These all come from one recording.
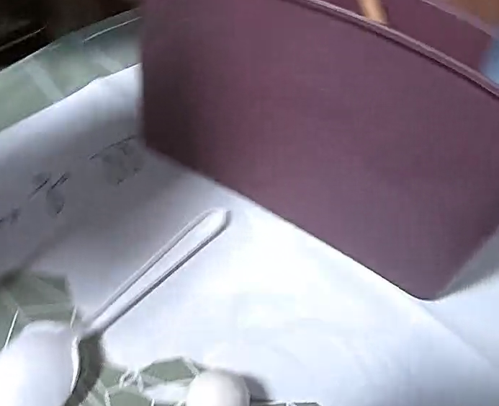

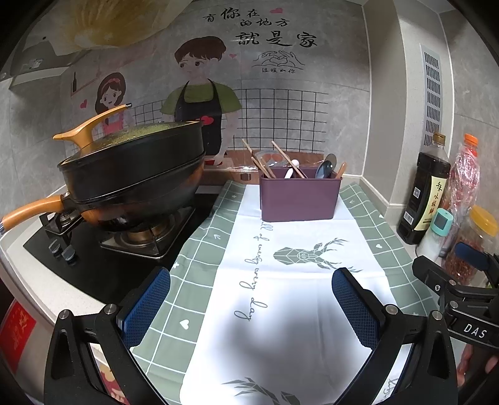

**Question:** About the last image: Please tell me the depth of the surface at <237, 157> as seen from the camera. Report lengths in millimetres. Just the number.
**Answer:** 595

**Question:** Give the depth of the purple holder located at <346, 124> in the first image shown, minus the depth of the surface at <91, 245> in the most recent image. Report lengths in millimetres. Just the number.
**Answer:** -182

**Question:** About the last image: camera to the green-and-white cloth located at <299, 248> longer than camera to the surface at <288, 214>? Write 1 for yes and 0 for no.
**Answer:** 0

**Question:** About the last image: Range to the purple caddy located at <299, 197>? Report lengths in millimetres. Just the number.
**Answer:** 412

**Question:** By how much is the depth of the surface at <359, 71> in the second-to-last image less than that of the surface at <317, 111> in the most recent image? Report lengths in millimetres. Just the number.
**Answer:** 341

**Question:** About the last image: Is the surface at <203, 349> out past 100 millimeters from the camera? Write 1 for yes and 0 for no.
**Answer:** 1

